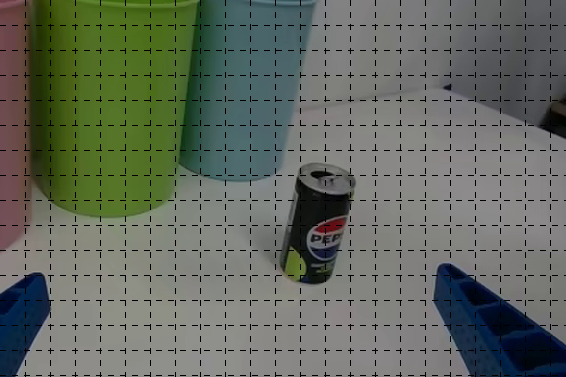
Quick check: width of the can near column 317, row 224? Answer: 0.048 m
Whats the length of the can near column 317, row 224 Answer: 0.109 m
